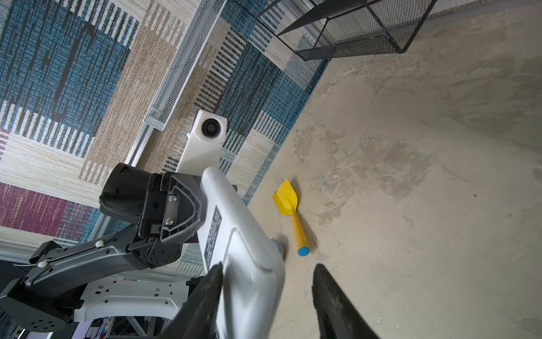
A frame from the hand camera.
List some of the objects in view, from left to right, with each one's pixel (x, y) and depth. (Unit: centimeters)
1. patchwork rug: [79, 79], 50.0 cm
2. yellow toy shovel: [285, 198], 51.2 cm

